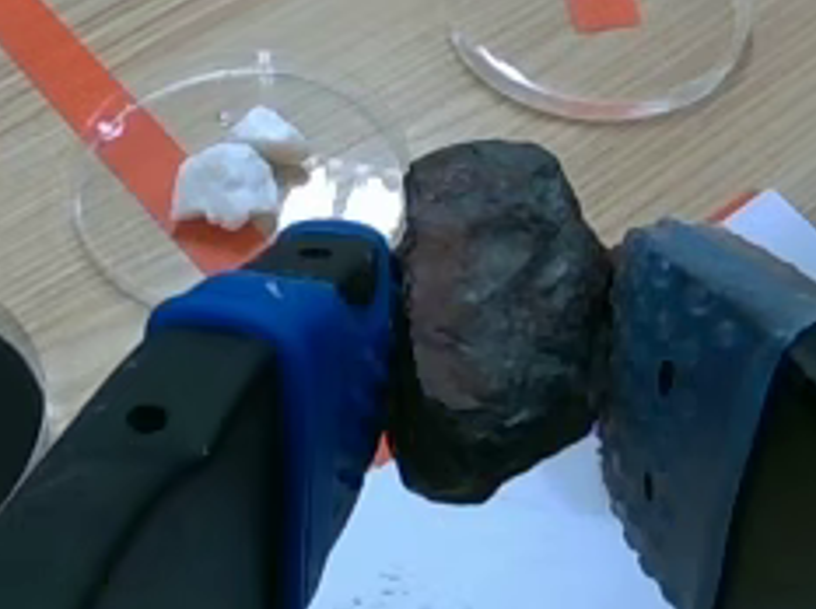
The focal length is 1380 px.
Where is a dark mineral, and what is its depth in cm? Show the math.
Pixel: (509, 274)
Edges: (491, 494), (513, 145)
Size in the image = sqrt((513 - 491)^2 + (494 - 145)^2) = 350 px
True size ≈ 3.8 cm
Distance = focal length * true size / size in the image = 1380 * 3.8 / 350 = 15.0 cm
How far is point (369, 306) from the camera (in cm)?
13.9
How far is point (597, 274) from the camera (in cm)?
14.8
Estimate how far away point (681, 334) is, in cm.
13.0
